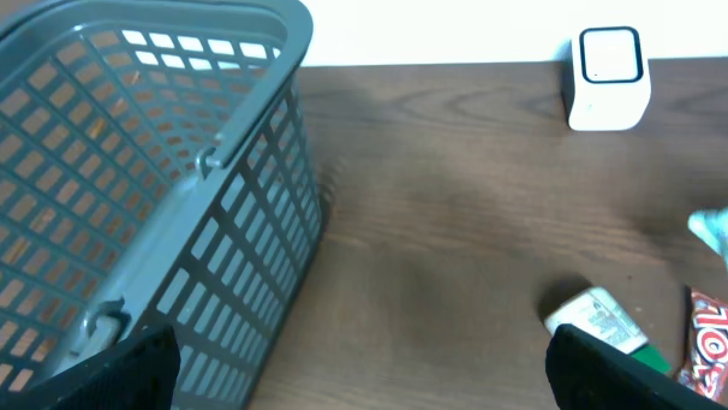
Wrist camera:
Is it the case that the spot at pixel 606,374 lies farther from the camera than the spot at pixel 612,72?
no

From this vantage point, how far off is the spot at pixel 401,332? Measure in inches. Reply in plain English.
It's roughly 16.7 inches from the lens.

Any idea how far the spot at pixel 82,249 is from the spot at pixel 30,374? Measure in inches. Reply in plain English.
I'd say 5.5 inches.

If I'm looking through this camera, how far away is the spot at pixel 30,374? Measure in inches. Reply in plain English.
It's 16.1 inches away.

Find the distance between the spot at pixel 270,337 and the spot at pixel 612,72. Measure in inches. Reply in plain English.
Just about 20.5 inches.

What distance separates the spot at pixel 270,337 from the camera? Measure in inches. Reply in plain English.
Close to 15.9 inches.

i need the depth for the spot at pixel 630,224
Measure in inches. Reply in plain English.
That's 17.9 inches.

